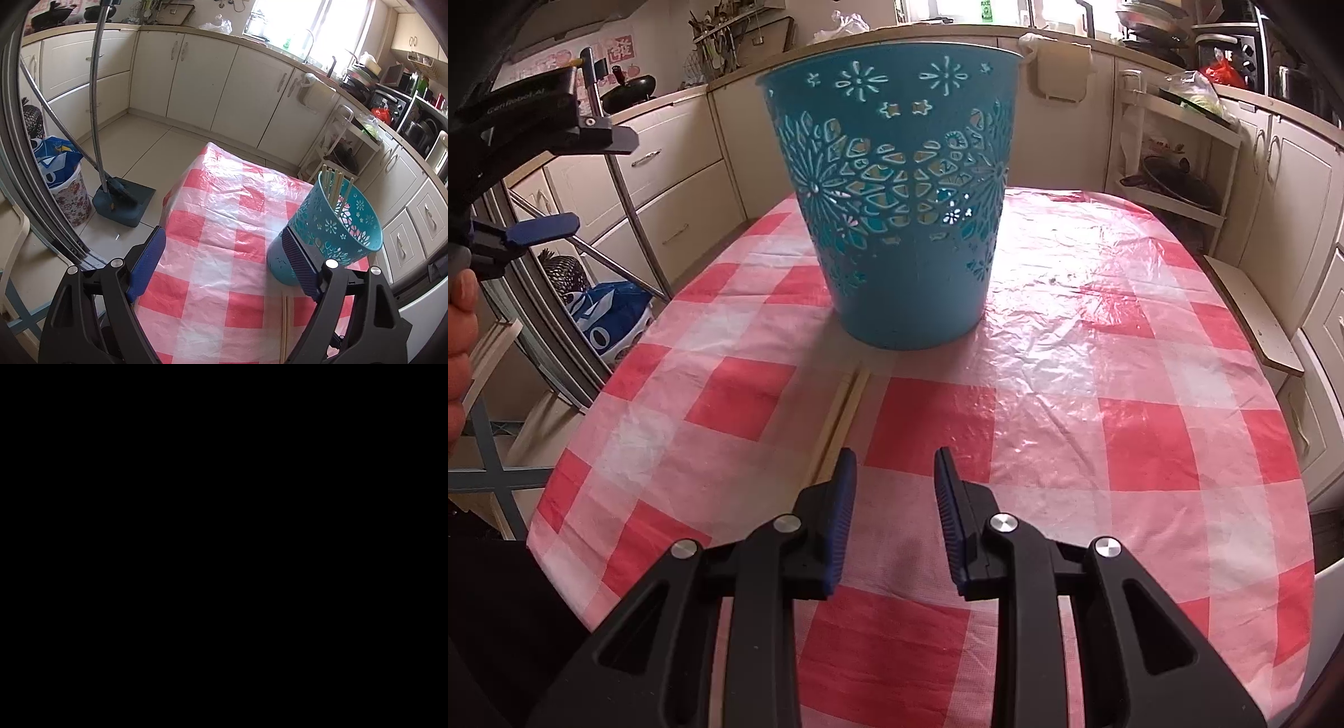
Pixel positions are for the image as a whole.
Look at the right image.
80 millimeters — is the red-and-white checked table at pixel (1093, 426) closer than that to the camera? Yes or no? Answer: No
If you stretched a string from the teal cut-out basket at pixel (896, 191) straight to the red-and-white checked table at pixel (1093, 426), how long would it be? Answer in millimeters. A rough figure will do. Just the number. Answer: 142
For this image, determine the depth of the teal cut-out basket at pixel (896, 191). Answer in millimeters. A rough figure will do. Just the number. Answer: 124
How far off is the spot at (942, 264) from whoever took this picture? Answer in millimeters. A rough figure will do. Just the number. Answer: 156
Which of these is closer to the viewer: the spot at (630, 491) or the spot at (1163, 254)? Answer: spot at (630, 491)
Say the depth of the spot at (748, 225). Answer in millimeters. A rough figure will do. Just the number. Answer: 1413
